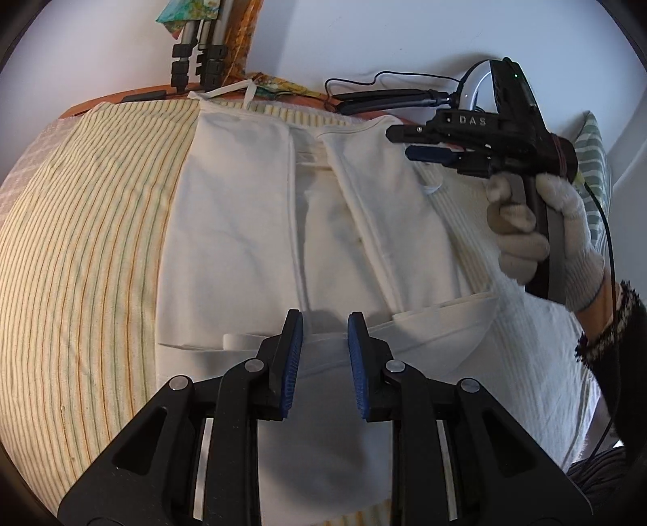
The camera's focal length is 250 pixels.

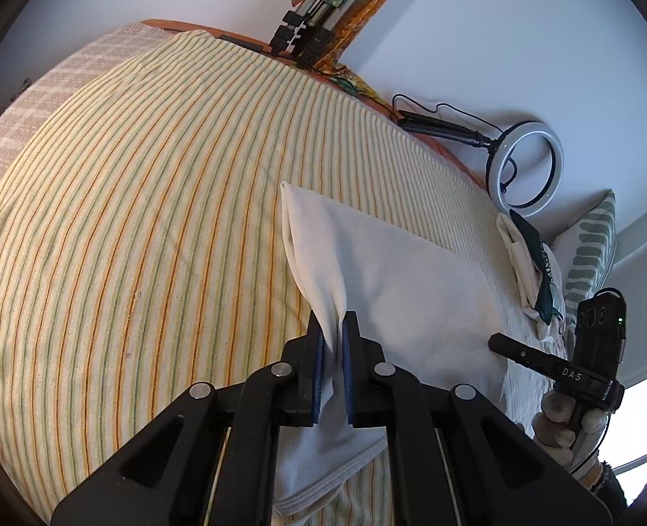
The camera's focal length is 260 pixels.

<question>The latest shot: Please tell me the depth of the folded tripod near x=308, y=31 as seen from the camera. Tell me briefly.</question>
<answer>About 257 millimeters from the camera.</answer>
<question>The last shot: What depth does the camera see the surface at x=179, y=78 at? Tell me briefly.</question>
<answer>Roughly 168 millimeters.</answer>
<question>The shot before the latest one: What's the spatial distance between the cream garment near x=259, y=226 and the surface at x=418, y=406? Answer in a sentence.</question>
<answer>I get 126 millimeters.</answer>
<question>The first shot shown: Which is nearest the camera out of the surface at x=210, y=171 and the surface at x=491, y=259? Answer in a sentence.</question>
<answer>The surface at x=210, y=171 is closer.</answer>
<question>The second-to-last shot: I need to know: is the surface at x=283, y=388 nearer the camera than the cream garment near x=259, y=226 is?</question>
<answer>Yes</answer>
